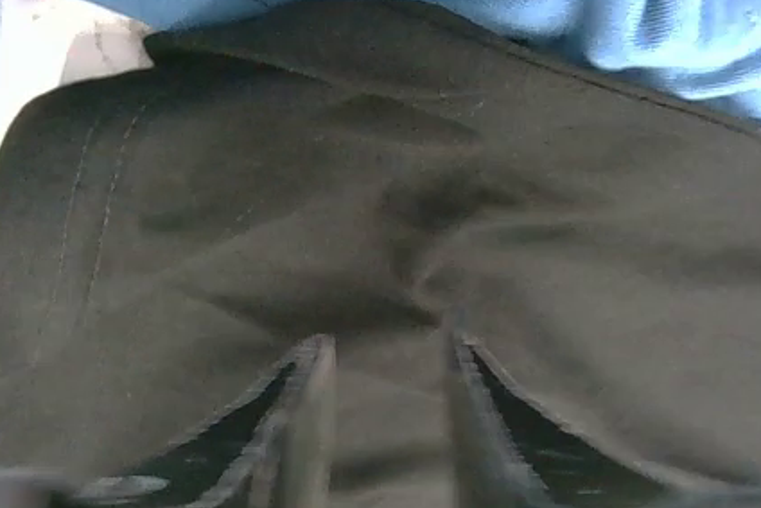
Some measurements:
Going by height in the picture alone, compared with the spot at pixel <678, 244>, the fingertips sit lower.
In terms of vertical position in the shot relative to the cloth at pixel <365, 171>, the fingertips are further down.
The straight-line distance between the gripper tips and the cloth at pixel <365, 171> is 4.9 cm.
